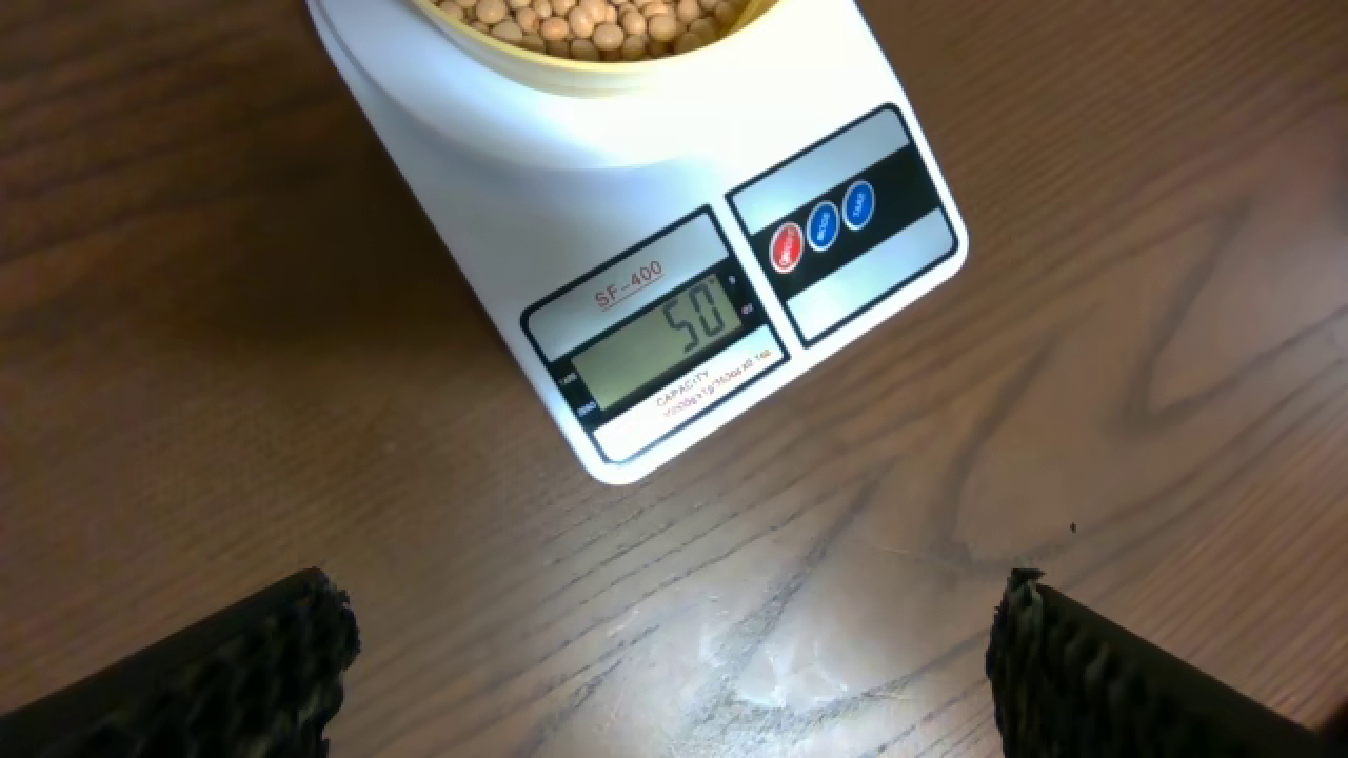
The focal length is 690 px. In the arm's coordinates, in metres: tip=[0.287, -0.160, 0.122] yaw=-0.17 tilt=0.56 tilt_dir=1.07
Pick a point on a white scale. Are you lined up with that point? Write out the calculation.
White scale: at (696, 232)
Going straight down, the gripper lands at: (598, 509)
Offset right in the picture ~ 0.027 m
Offset up in the picture ~ 0.086 m
Picture right, in the arm's axes = (cos(yaw), sin(yaw)) = (cos(-0.17), sin(-0.17)) = (0.986, -0.169)
Picture up, in the arm's axes = (-sin(yaw), cos(yaw)) = (0.169, 0.986)
Move = offset right * picture right + offset up * picture up = 0.027 * (0.986, -0.169) + 0.086 * (0.169, 0.986) = (0.041, 0.080) m
Target = tip + move = (0.287, -0.160) + (0.041, 0.080) = (0.328, -0.080) m
Length of the move = sqrt(0.041**2 + 0.080**2) = 0.090 m
Lined up (within 0.02 m)? 0.090 >= 0.02, so no
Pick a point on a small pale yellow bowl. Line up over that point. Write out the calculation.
Small pale yellow bowl: at (554, 74)
Going straight down, the gripper lands at: (598, 509)
Offset right in the picture ~ -0.017 m
Offset up in the picture ~ 0.109 m
Picture right, in the arm's axes = (cos(yaw), sin(yaw)) = (cos(-0.17), sin(-0.17)) = (0.986, -0.169)
Picture up, in the arm's axes = (-sin(yaw), cos(yaw)) = (0.169, 0.986)
Move = offset right * picture right + offset up * picture up = -0.017 * (0.986, -0.169) + 0.109 * (0.169, 0.986) = (0.002, 0.110) m
Target = tip + move = (0.287, -0.160) + (0.002, 0.110) = (0.289, -0.050) m
Length of the move = sqrt(0.002**2 + 0.110**2) = 0.110 m
Lined up to begin with (within 0.02 m)? 0.110 >= 0.02, so no
